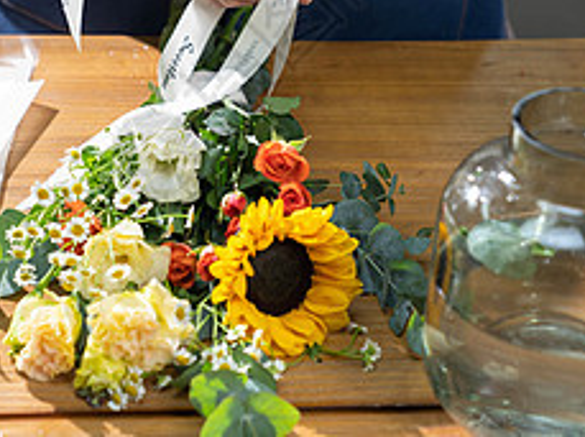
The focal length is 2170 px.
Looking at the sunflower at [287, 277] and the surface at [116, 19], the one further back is the surface at [116, 19].
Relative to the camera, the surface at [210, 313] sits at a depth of 1.50 metres.
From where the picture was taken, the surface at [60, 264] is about 1.50 metres away.
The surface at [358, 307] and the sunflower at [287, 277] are 0.09 metres apart.
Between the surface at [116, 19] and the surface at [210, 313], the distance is 0.60 metres.
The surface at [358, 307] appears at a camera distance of 1.54 metres.
